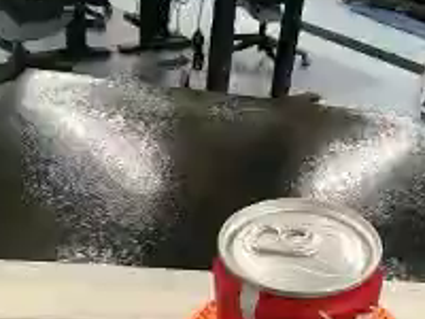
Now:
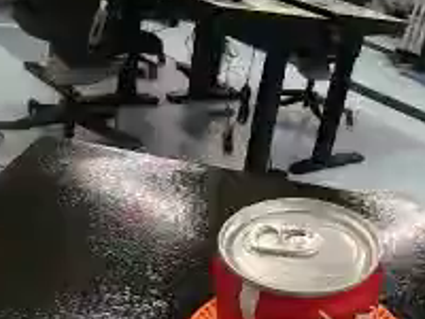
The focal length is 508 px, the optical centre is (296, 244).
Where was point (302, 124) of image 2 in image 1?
[257, 68]
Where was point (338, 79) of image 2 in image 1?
[289, 20]
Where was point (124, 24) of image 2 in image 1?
out of view
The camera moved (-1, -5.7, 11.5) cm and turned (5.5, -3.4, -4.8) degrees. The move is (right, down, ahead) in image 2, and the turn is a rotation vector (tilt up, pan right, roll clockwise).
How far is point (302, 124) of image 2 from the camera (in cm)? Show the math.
Same point in image 1: (257, 68)
Lens distortion: small
Corrected for the turn = (257, 68) rotated by (-5.5, 3.4, 4.8) degrees = (300, 120)
Parallax in y = 120 - 124 = -4 px, too small to triangulate
Depth ≈ 328.8 cm
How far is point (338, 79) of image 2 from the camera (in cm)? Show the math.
Same point in image 1: (289, 20)
Lens distortion: small
Corrected for the turn = (289, 20) rotated by (-5.5, 3.4, 4.8) degrees = (335, 77)
Parallax in x = 335 - 338 = -3 px, too small to triangulate
Depth ≈ 250.8 cm
